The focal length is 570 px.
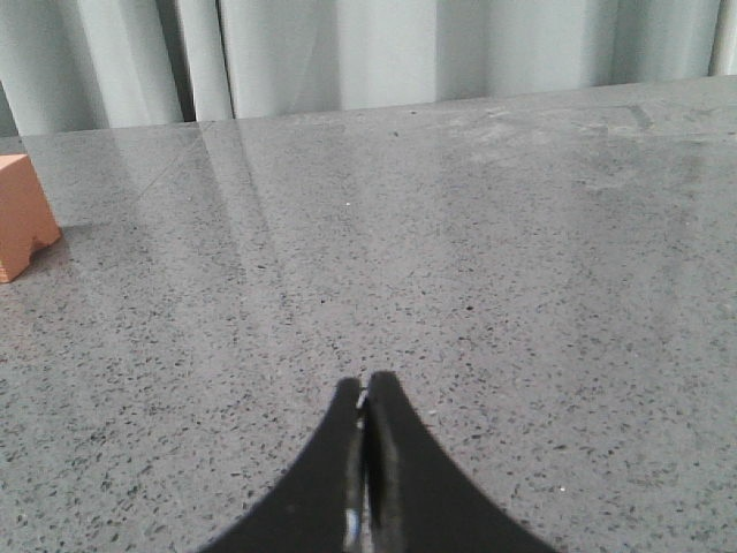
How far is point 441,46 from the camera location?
0.610 metres

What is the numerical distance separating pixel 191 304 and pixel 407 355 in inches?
4.89

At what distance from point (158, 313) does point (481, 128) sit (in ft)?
1.178

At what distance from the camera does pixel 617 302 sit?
26.8cm

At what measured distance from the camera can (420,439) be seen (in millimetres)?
86

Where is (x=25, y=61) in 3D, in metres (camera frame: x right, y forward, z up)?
(-0.377, 0.636, 0.224)

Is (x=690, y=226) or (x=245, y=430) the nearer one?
(x=245, y=430)

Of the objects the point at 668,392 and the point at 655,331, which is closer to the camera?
the point at 668,392

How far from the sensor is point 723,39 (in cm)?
60.7

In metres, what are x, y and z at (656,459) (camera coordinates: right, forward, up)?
(0.096, 0.189, -0.065)

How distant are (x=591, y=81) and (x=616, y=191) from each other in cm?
30.9

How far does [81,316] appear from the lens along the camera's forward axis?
0.302 meters

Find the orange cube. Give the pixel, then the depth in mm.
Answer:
(24, 218), 359 mm

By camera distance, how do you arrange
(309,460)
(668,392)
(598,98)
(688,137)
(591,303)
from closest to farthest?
(309,460) → (668,392) → (591,303) → (688,137) → (598,98)

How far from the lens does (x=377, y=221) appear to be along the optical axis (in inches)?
14.69

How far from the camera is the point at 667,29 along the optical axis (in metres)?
0.606

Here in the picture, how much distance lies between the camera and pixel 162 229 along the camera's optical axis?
1.290 ft

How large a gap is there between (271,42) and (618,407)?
1.746 ft
